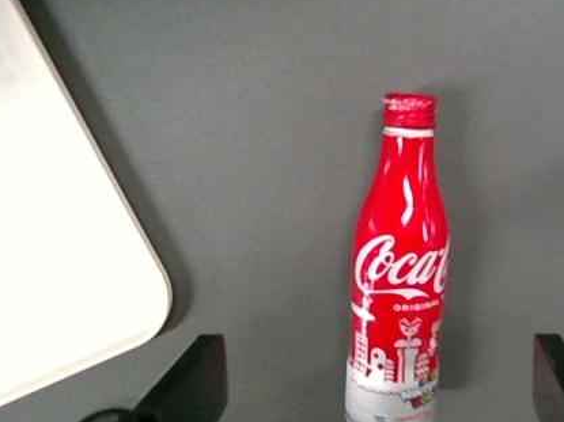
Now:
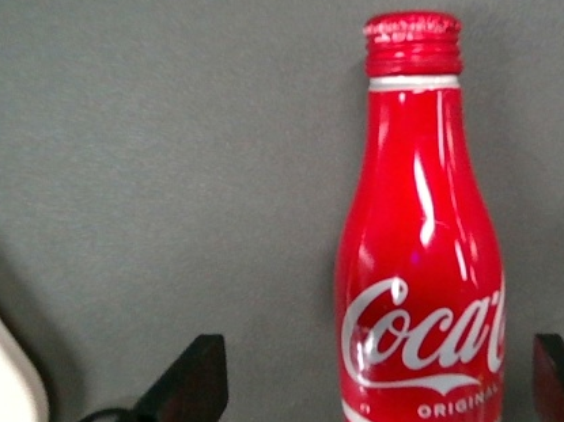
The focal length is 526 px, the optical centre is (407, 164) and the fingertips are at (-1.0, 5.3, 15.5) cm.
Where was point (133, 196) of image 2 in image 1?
[234, 176]
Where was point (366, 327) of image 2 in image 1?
[369, 261]
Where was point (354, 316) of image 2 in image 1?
[363, 255]
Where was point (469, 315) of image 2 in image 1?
[425, 258]
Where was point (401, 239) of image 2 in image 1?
[392, 217]
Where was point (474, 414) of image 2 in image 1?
[424, 313]
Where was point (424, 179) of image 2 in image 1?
[409, 187]
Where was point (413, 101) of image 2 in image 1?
[406, 142]
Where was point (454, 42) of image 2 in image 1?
[433, 111]
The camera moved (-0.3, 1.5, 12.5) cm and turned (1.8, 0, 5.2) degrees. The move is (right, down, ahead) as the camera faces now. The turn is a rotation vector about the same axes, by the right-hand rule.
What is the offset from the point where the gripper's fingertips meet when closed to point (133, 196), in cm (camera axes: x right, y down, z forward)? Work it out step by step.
Same point in image 1: (234, 176)
Lens distortion: small
Corrected for the turn = (234, 176) rotated by (-1.8, 0, -5.2) degrees = (236, 208)
Shift in x = 236 - 133 = 103 px
Pixels from centre = 236 - 407 = -171 px
Depth = (focal length × move right - pixels from centre × move ahead) / shift = (526 × (-0.3) - (-171) × 12.5) / 103 = (-157.8 - (-2137.5)) / 103 = 1979.7 / 103 = 19.2 cm
Right of the camera = (x - centre x) × depth / focal length = (133 - 407) × 19.2 / 526 = -10.0 cm
Down from the camera = (y - centre y) × depth / focal length = (196 - 164) × 19.2 / 526 = 1.2 cm
From the fingertips = (right, down, depth) - fingertips = (-10.0, 1.2, 19.2) - (-1.0, 5.3, 15.5) = (-9.0, -4.1, 3.7) cm
Between the fingers? no
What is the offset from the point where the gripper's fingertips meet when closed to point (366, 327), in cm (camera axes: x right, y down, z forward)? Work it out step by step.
Same point in image 1: (369, 261)
Lens distortion: small
Corrected for the turn = (369, 261) rotated by (-1.8, 0, -5.2) degrees = (379, 281)
Shift in y = 281 - 327 = -46 px
Pixels from centre = 281 - 164 = 117 px
Depth = (focal length × move down - pixels from centre × move ahead) / shift = (526 × 1.5 - 117 × 12.5) / (-46) = (789 - 1462.5) / (-46) = -673.5 / (-46) = 14.6 cm
Right of the camera = (x - centre x) × depth / focal length = (366 - 407) × 14.6 / 526 = -1.1 cm
Down from the camera = (y - centre y) × depth / focal length = (327 - 164) × 14.6 / 526 = 4.5 cm
From the fingertips = (right, down, depth) - fingertips = (-1.1, 4.5, 14.6) - (-1.0, 5.3, 15.5) = (-0.1, -0.8, -0.9) cm
Between the fingers? yes
